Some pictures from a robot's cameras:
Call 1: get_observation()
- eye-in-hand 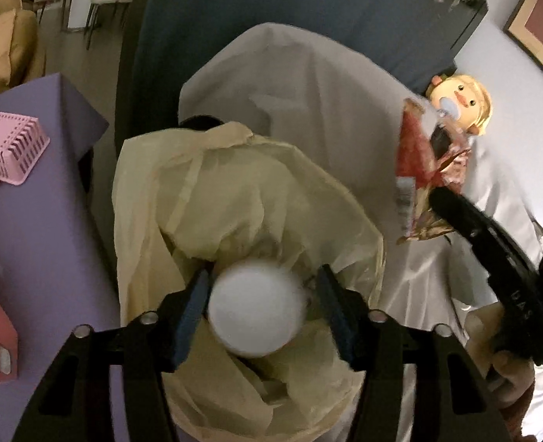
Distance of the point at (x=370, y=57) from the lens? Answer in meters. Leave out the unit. 0.422
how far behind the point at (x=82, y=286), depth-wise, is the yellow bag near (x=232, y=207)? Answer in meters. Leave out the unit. 0.086
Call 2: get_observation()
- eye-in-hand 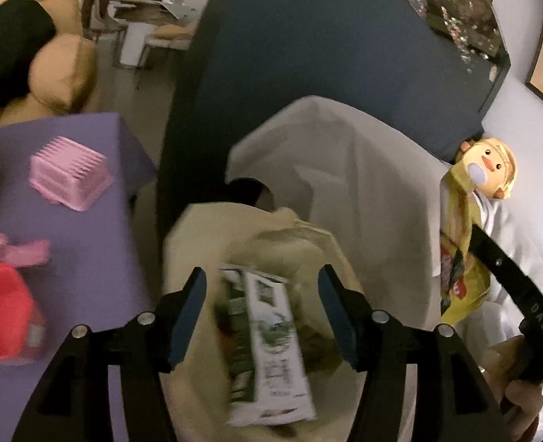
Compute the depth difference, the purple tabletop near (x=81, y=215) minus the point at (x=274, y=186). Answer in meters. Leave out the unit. -0.251
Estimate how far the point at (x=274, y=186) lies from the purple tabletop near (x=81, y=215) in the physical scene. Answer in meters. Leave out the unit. 0.311
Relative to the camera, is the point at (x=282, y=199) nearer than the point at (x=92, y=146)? no
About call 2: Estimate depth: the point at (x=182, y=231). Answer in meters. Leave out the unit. 0.184
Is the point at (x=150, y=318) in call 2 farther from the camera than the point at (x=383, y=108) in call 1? no
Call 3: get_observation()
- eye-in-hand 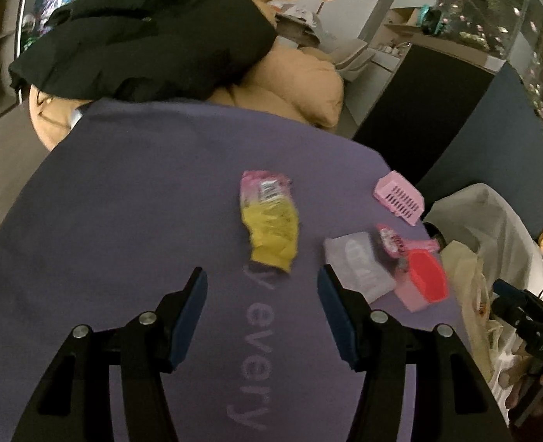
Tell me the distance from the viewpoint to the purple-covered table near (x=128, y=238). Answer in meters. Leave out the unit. 0.166
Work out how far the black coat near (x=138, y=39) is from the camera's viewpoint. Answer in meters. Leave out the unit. 0.274
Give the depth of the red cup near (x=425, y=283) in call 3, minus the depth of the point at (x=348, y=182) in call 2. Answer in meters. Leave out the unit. -0.058
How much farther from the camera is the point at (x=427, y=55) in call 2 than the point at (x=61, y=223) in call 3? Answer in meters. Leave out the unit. 0.194
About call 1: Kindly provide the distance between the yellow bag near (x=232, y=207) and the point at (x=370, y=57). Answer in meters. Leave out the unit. 0.502
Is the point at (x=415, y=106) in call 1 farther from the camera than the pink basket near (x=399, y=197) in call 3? no
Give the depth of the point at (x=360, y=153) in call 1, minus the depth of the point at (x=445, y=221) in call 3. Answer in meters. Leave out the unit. -0.298
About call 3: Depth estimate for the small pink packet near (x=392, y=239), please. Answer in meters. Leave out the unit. 0.250
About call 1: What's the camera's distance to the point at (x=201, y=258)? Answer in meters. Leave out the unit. 0.195
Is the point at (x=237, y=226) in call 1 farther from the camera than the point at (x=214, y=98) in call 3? no
